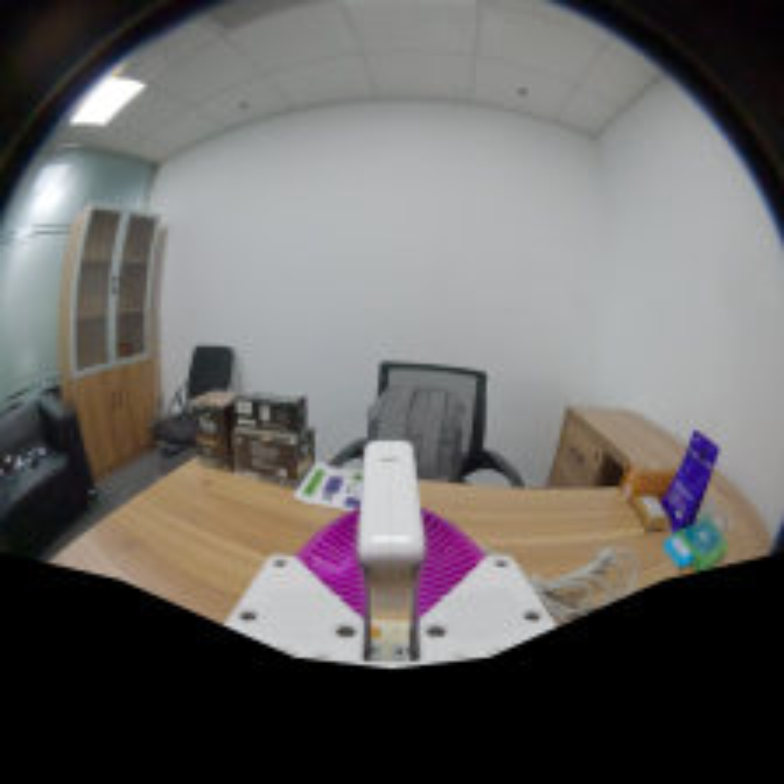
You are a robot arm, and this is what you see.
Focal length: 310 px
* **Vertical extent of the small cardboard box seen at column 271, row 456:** 10 cm
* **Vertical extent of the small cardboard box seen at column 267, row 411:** 16 cm
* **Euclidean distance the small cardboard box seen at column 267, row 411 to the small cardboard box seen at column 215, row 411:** 12 cm
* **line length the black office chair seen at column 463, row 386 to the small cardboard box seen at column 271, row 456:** 79 cm
